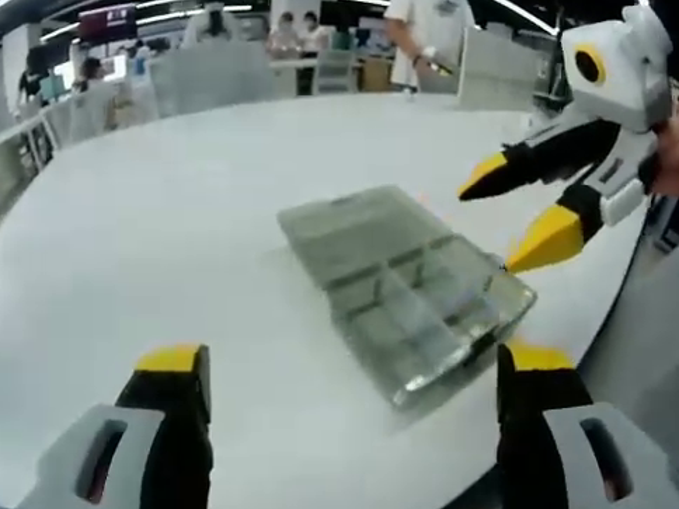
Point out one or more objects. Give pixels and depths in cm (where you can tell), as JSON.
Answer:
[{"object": "person", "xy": [435, 27], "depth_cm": 118.6}, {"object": "clear plastic compartment box", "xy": [429, 300]}, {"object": "round white table", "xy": [169, 232], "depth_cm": 36.8}]

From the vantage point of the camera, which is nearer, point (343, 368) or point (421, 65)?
point (343, 368)

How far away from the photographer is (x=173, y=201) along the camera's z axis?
43.1 centimetres

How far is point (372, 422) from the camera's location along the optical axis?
0.200 metres

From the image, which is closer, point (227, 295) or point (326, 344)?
point (326, 344)

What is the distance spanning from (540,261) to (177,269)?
1.147 ft

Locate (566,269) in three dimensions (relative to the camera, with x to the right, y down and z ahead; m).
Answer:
(0.312, 0.031, 0.327)

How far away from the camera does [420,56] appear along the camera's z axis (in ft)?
4.125

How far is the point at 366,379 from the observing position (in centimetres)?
22.9

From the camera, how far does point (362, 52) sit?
3.434 metres

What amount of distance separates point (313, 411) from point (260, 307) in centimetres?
11.7

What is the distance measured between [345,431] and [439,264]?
0.558 feet

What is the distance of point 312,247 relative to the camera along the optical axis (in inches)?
11.74

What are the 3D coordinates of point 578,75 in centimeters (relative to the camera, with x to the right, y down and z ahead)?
(16.1, -11.4, 12.3)

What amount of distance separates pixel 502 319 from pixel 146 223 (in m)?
0.463

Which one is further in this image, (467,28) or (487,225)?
(467,28)

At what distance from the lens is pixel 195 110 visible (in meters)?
0.992

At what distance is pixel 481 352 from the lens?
20.8cm
